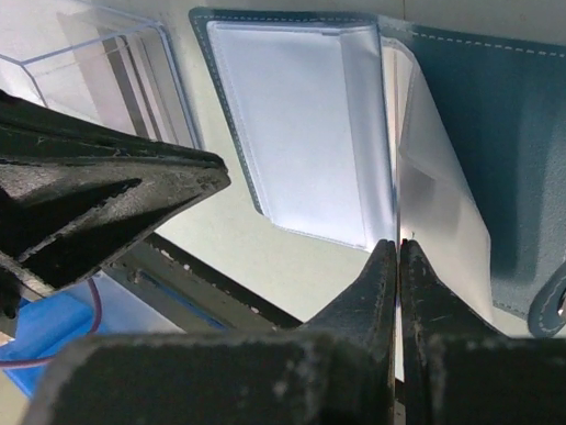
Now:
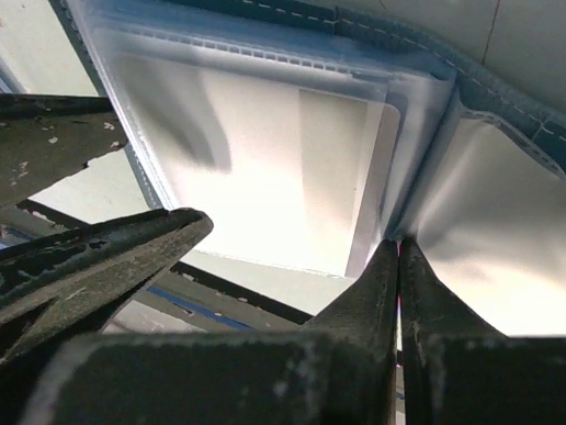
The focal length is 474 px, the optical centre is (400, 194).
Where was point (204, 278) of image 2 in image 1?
[266, 309]
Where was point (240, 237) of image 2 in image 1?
[281, 207]
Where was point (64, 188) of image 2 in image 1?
[187, 219]
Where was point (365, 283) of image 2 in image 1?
on the gripper
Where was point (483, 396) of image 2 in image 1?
on the gripper
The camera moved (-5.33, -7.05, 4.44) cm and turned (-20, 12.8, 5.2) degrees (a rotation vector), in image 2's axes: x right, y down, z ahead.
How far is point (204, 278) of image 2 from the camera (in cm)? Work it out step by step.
Same point in image 1: (266, 309)
Lens distortion: small
Without the rotation = (266, 309) rotated by (20, -12.8, -5.2) degrees = (151, 161)
Shift in y = 161 - 278 = -117 px
Pixels from centre = 161 - 194 = -33 px
Depth = (focal length * move down - pixels from centre * move ahead) / shift = (474 * (-7.05) - (-33) * 4.44) / (-117) = (-3341.7 - (-146.52)) / (-117) = -3195.18 / (-117) = 27.3 cm
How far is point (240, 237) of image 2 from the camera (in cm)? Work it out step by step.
Same point in image 1: (281, 207)
Lens distortion: small
Without the rotation = (281, 207) rotated by (20, -12.8, -5.2) degrees = (143, 47)
Shift in y = 47 - 237 = -190 px
Pixels from centre = 47 - 194 = -147 px
Depth = (focal length * move down - pixels from centre * move ahead) / shift = (474 * (-7.05) - (-147) * 4.44) / (-190) = (-3341.7 - (-652.68)) / (-190) = -2689.02 / (-190) = 14.2 cm
